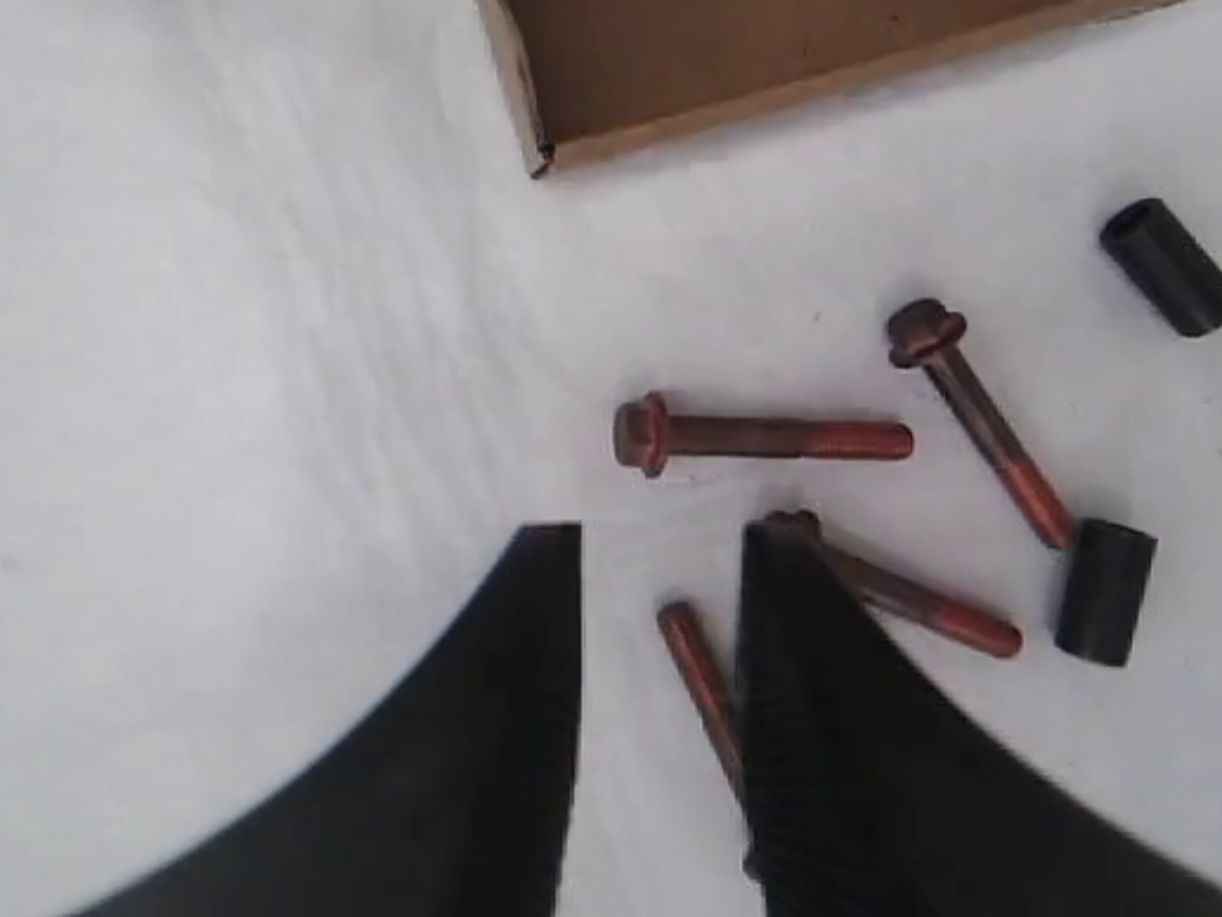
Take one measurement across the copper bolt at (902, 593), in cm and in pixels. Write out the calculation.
True span ≈ 7.0 cm
Edges: (768, 518), (1015, 656)
Apparent span = √((1015 − 768)² + (656 − 518)²) = 283 px
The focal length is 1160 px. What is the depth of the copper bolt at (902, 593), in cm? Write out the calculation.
Distance from the camera = focal length × true span ÷ apparent span = 1160 × 7.0 ÷ 283 = 28.7 cm
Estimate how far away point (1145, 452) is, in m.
0.300
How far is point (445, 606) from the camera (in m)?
0.271
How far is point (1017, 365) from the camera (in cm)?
29.4
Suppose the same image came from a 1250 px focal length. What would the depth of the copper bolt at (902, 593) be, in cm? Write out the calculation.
Distance from the camera = focal length × true span ÷ apparent span = 1250 × 7.0 ÷ 283 = 30.9 cm
